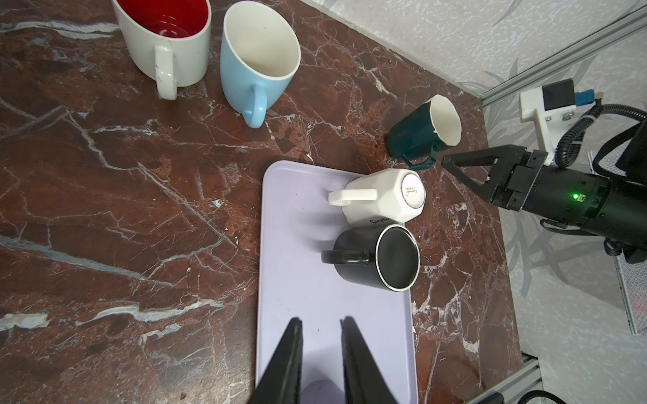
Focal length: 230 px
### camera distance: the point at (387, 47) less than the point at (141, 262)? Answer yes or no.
No.

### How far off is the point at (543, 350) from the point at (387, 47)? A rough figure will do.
831 mm.

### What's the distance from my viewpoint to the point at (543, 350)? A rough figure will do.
603 mm.

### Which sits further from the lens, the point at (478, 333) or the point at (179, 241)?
The point at (478, 333).

